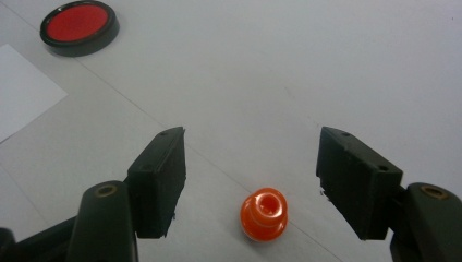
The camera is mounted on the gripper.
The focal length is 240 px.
(1) Always grabbing the leftmost remaining item in view, which of the orange cap located at [264, 210] or the red disc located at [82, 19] gets picked second?
(A) the red disc (B) the orange cap
Solution: B
(2) Suppose the frame were flipped horizontally; would the orange cap located at [264, 210] then be rightward of the red disc?
(A) no (B) yes
Solution: A
(3) Cutting a taut straight cable from the camera to each object, which object, the red disc or the orange cap located at [264, 210], gets the longer cable?
(A) the orange cap (B) the red disc
Solution: B
